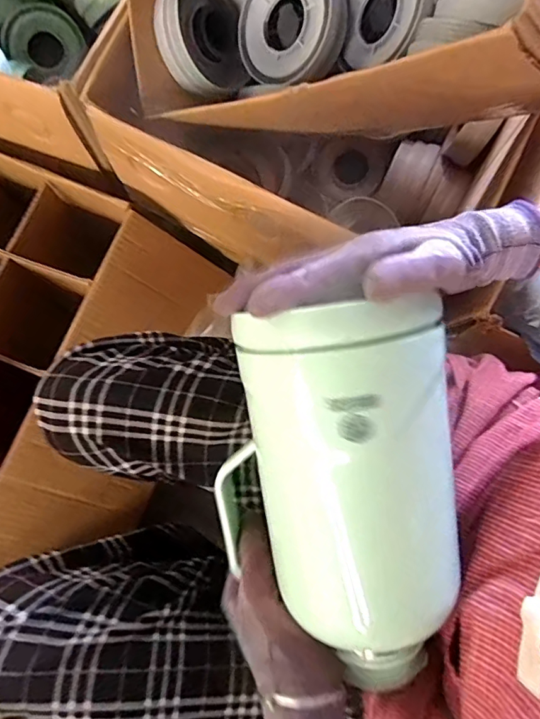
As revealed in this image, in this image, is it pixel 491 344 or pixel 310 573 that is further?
pixel 491 344

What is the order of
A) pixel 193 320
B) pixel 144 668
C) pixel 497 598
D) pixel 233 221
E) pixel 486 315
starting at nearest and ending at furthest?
pixel 497 598, pixel 144 668, pixel 486 315, pixel 233 221, pixel 193 320

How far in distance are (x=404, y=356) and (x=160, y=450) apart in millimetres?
196

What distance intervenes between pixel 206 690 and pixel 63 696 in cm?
9.8

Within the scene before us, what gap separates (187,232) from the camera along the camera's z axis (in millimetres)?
698

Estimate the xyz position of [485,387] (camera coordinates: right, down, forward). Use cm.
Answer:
(19.2, 2.5, 43.4)

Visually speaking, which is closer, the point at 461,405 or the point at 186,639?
the point at 186,639

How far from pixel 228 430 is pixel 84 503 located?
0.321m

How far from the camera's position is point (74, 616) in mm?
352

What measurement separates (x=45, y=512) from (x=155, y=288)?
307 millimetres

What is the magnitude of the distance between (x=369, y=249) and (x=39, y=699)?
36.4cm

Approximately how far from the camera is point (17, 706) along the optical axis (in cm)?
32.6

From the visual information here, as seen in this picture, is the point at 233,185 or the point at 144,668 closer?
the point at 144,668

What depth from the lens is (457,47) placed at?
347 millimetres

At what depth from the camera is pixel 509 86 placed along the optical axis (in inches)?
16.43

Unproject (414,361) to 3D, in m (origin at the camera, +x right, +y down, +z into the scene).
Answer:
(0.090, 0.001, 0.304)

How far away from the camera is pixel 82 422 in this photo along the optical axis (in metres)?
0.362

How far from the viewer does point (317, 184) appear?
0.841 meters

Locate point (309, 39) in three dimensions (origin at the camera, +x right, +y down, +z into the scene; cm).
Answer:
(4.6, -37.3, 57.3)

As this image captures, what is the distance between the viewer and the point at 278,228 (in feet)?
1.802

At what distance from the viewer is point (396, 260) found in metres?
0.259

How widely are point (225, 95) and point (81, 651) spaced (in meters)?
0.610

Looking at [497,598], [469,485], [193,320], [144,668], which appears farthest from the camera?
[193,320]
